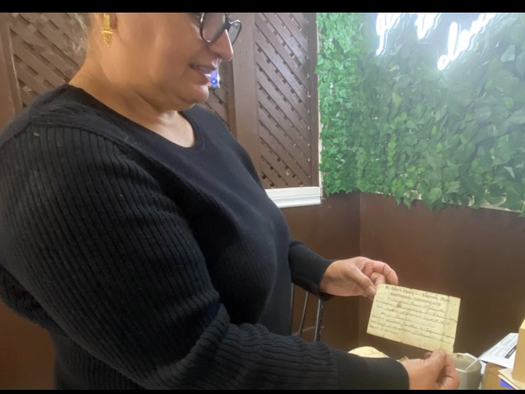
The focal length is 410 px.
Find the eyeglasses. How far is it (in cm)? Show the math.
Location: (218, 26)
Edges: (191, 14), (241, 29)
Span in the image = √((241 - 191)² + (29 - 14)²) = 52 px
Physical span ≈ 8.2 cm
Distance = focal length · physical span / span in the image = 410 · 8.2 / 52 = 64.7 cm
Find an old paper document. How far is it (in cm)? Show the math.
Location: (415, 317)
Edges: (372, 307), (455, 326)
Span in the image = √((455 - 372)² + (326 - 307)²) = 85 px
Physical span ≈ 16.2 cm
Distance = focal length · physical span / span in the image = 410 · 16.2 / 85 = 78.1 cm
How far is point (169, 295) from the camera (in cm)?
52.6
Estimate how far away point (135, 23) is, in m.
0.59
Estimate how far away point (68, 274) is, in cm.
49.3
